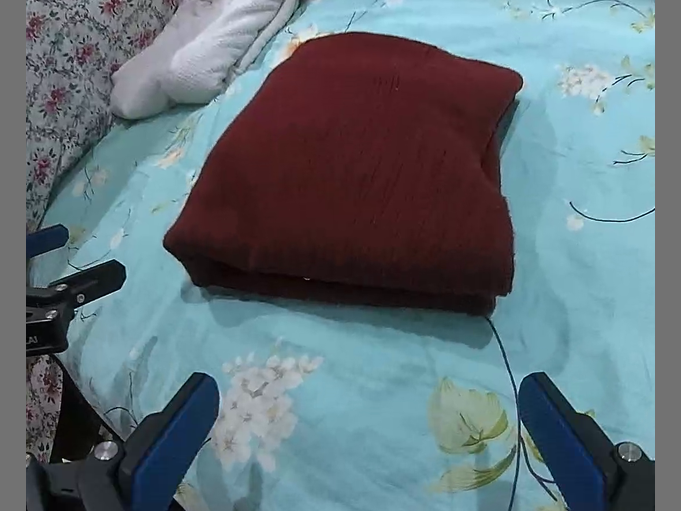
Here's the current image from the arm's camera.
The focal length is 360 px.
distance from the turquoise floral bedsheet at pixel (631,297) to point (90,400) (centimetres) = 42.0
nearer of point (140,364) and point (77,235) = point (140,364)
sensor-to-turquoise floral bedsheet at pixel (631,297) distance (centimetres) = 14.3
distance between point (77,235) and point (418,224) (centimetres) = 48.6
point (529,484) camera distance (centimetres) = 11.7
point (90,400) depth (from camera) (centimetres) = 24.9
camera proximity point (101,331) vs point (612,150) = point (612,150)
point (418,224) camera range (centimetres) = 16.3
